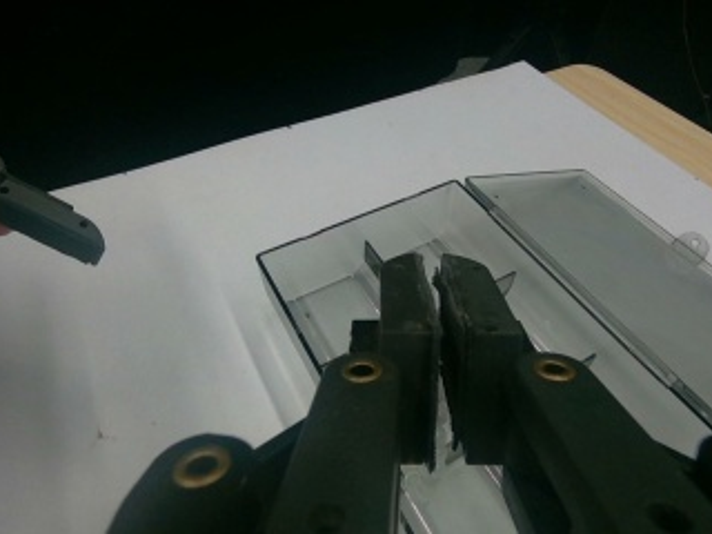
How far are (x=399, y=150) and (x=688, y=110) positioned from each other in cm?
114.2

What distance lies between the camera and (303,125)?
392mm

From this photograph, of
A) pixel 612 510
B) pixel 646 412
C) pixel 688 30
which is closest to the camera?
pixel 612 510

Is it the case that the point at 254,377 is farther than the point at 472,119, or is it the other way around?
the point at 472,119

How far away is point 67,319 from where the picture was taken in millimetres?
277

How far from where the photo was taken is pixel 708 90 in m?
1.114

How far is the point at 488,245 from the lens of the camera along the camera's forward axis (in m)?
0.275

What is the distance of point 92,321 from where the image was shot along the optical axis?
276 millimetres

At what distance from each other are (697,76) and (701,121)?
123mm

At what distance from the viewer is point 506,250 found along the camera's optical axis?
0.848ft

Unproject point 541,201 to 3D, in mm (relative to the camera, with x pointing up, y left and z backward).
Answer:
(45, -126, -321)

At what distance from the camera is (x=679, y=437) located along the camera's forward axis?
21.3 cm

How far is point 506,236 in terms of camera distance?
0.252 m

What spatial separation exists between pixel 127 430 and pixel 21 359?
7.8cm

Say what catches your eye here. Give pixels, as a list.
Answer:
- inner dividers [372, 259]

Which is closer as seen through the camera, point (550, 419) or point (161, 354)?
point (550, 419)

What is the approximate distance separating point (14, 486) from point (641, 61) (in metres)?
1.364

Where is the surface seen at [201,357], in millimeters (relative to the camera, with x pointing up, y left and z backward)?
(-47, 80, -258)
